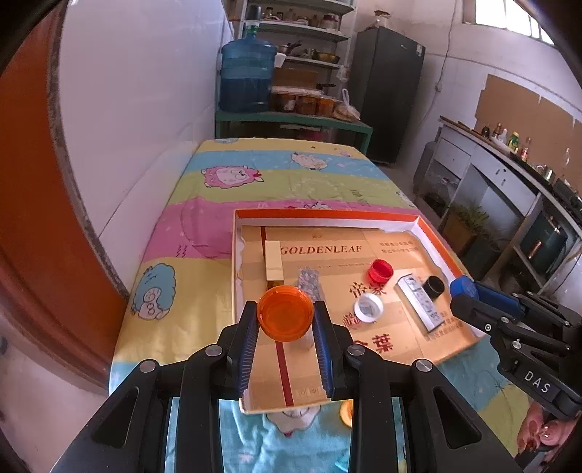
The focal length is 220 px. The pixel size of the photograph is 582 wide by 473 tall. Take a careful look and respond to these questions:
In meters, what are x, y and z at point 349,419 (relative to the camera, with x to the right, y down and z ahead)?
(0.050, 0.137, 0.138)

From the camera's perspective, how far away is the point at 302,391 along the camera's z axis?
0.526 feet

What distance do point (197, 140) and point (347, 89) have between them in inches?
78.57

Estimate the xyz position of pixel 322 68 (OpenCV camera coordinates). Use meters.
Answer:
(0.359, -1.837, 1.712)

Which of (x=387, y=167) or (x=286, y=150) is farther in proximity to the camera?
(x=387, y=167)

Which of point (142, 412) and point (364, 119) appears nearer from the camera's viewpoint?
point (142, 412)

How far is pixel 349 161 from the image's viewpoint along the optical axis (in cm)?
57.0

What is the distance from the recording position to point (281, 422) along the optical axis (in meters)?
0.139

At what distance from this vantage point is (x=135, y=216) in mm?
232

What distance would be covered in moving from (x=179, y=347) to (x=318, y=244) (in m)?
0.207

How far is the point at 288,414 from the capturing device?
146 mm

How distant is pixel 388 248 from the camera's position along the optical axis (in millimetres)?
308

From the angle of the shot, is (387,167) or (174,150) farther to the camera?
(387,167)

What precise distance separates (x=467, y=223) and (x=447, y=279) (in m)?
1.181

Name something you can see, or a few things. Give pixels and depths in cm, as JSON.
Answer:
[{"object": "cartoon-print tablecloth", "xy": [276, 186], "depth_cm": 40.1}, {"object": "slim white box", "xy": [420, 303], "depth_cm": 22.5}, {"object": "white cap", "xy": [368, 307], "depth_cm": 21.5}, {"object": "orange-rimmed cardboard tray", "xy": [327, 214], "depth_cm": 30.4}, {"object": "orange cap", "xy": [286, 317], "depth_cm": 11.7}]

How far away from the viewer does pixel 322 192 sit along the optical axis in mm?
406

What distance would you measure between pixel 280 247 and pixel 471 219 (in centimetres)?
140.1

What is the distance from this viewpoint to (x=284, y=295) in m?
0.119
